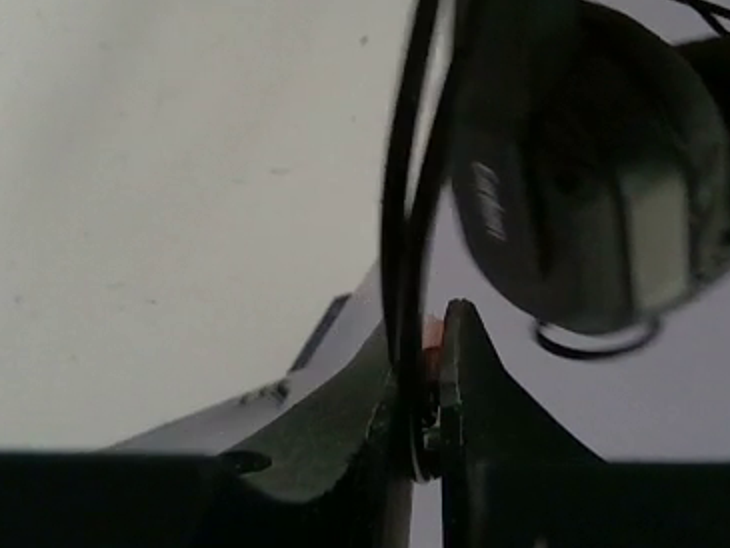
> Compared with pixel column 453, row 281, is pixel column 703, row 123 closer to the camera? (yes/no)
yes
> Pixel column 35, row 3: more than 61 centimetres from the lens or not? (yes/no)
no
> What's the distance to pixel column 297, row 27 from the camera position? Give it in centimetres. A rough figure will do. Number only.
48
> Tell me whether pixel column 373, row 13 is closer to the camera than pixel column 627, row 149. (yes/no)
no
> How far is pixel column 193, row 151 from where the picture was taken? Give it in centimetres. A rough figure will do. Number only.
49
